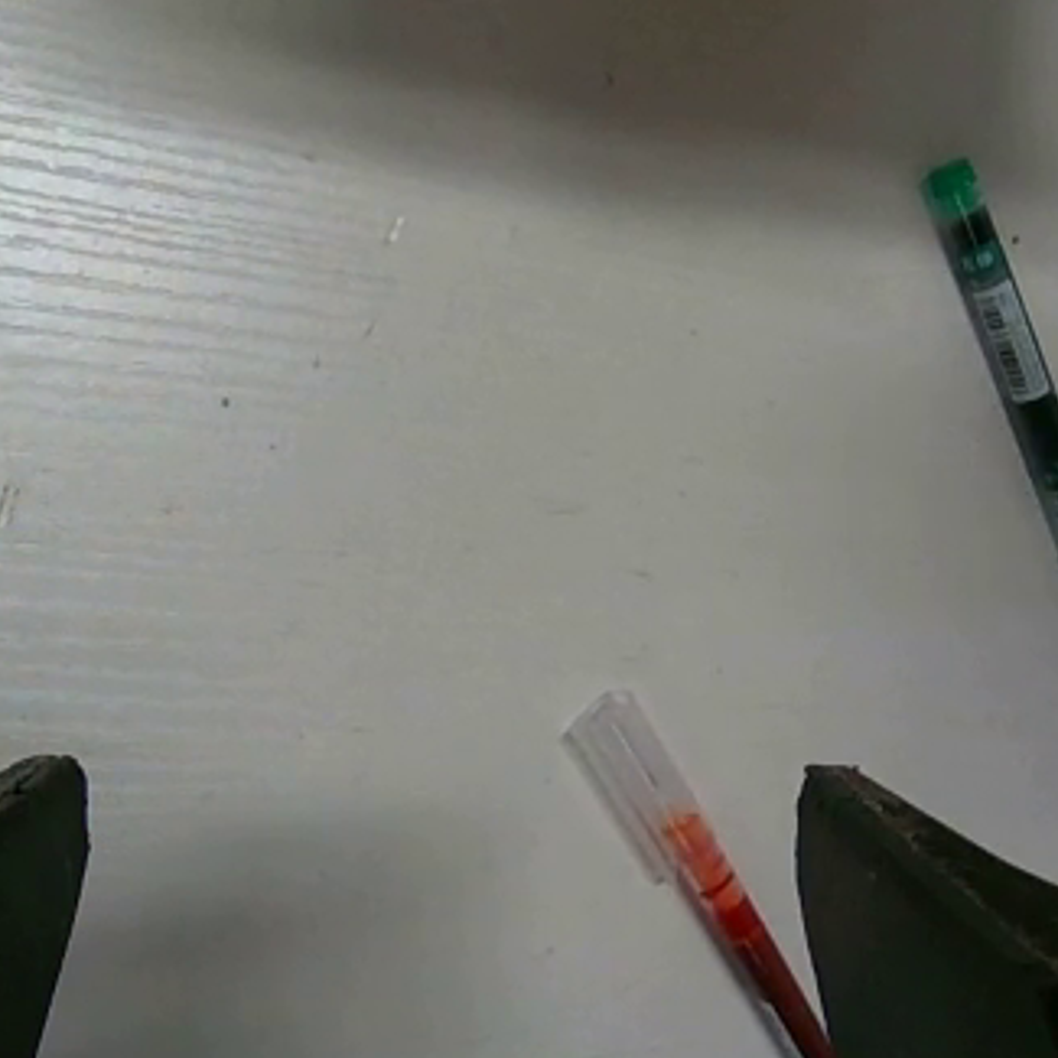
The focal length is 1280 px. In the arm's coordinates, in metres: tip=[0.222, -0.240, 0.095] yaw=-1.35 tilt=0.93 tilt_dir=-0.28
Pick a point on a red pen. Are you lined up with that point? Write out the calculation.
Red pen: at (750, 961)
Where the gripper would land if it went straight down: (196, 705)
Offset right in the picture ≈ 0.123 m
Offset up in the picture ≈ -0.067 m
Picture right, in the arm's axes = (cos(yaw), sin(yaw)) = (cos(-1.35), sin(-1.35)) = (0.219, -0.976)
Picture up, in the arm's axes = (-sin(yaw), cos(yaw)) = (0.976, 0.219)
Move = offset right · picture right + offset up · picture up = 0.123 · (0.219, -0.976) + (-0.067) · (0.976, 0.219) = (-0.038, -0.135) m
Goal = tip + move = (0.222, -0.240) + (-0.038, -0.135) = (0.184, -0.375) m
Distance to move = √((-0.038)² + (-0.135)²) = 0.140 m
Lined up (within 0.02 m)? 0.140 ≥ 0.02, so no
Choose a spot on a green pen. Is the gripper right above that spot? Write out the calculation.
Green pen: at (1020, 375)
Where the gripper would land if it went straight down: (196, 705)
Offset right in the picture ≈ 0.199 m
Offset up in the picture ≈ 0.065 m
Picture right, in the arm's axes = (cos(yaw), sin(yaw)) = (cos(-1.35), sin(-1.35)) = (0.219, -0.976)
Picture up, in the arm's axes = (-sin(yaw), cos(yaw)) = (0.976, 0.219)
Move = offset right · picture right + offset up · picture up = 0.199 · (0.219, -0.976) + 0.065 · (0.976, 0.219) = (0.107, -0.180) m
Goal = tip + move = (0.222, -0.240) + (0.107, -0.180) = (0.329, -0.420) m
Distance to move = √(0.107² + (-0.180)²) = 0.209 m
Lined up (within 0.02 m)? 0.209 ≥ 0.02, so no
